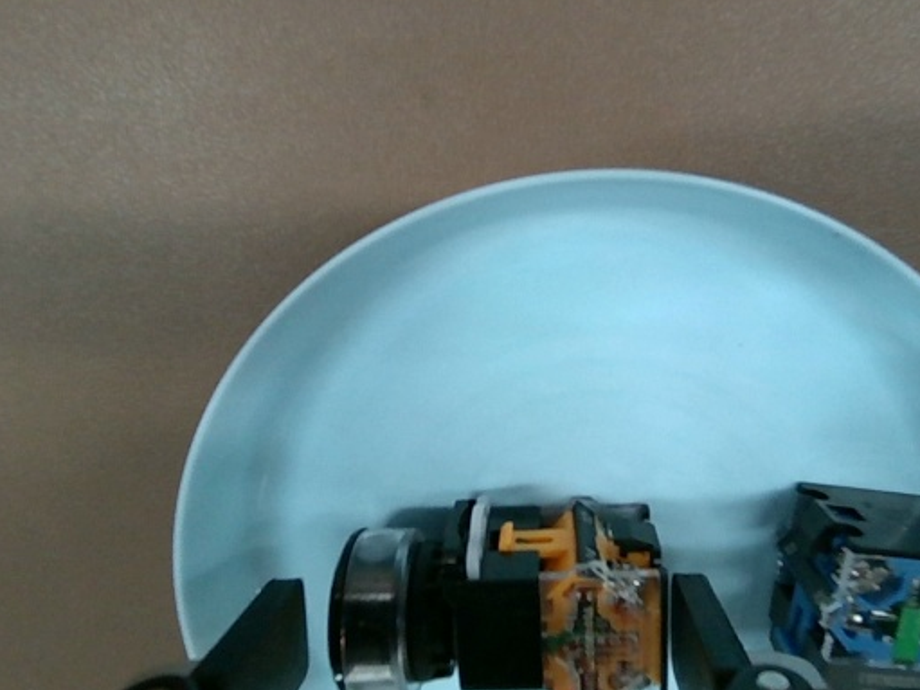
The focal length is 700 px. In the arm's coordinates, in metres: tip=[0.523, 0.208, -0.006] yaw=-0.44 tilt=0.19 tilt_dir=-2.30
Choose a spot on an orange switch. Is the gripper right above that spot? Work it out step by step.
Orange switch: pixel (555, 622)
Where the gripper would land: (491, 597)
Offset right in the picture ~ 0.015 m
Offset up in the picture ~ 0.015 m (measured in the arm's xy plane; from this camera angle, the point appears below the landing spot)
Picture right, in the arm's axes = (cos(yaw), sin(yaw)) = (cos(-0.44), sin(-0.44)) = (0.905, -0.426)
Picture up, in the arm's axes = (-sin(yaw), cos(yaw)) = (0.426, 0.905)
Move = offset right * picture right + offset up * picture up = 0.015 * (0.905, -0.426) + 0.015 * (0.426, 0.905) = (0.020, 0.007) m
Target = tip + move = (0.523, 0.208) + (0.020, 0.007) = (0.543, 0.215) m
Distance to move = sqrt(0.020**2 + 0.007**2) = 0.021 m
Lined up (within 0.02 m)? 0.021 >= 0.02, so no
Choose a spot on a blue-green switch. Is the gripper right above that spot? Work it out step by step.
Blue-green switch: pixel (899, 597)
Where the gripper would land: (491, 597)
Offset right in the picture ~ 0.081 m
Offset up in the picture ~ 0.019 m
Picture right, in the arm's axes = (cos(yaw), sin(yaw)) = (cos(-0.44), sin(-0.44)) = (0.905, -0.426)
Picture up, in the arm's axes = (-sin(yaw), cos(yaw)) = (0.426, 0.905)
Move = offset right * picture right + offset up * picture up = 0.081 * (0.905, -0.426) + 0.019 * (0.426, 0.905) = (0.081, -0.017) m
Target = tip + move = (0.523, 0.208) + (0.081, -0.017) = (0.604, 0.191) m
Distance to move = sqrt(0.081**2 + (-0.017)**2) = 0.083 m
Lined up (within 0.02 m)? 0.083 >= 0.02, so no
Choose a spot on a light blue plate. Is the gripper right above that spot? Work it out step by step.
Light blue plate: pixel (586, 328)
Where the gripper would land: (491, 597)
Offset right in the picture ~ 0.022 m
Offset up in the picture ~ 0.066 m
Picture right, in the arm's axes = (cos(yaw), sin(yaw)) = (cos(-0.44), sin(-0.44)) = (0.905, -0.426)
Picture up, in the arm's axes = (-sin(yaw), cos(yaw)) = (0.426, 0.905)
Move = offset right * picture right + offset up * picture up = 0.022 * (0.905, -0.426) + 0.066 * (0.426, 0.905) = (0.048, 0.050) m
Target = tip + move = (0.523, 0.208) + (0.048, 0.050) = (0.571, 0.258) m
Distance to move = sqrt(0.048**2 + 0.050**2) = 0.069 m
Lined up (within 0.02 m)? 0.069 >= 0.02, so no
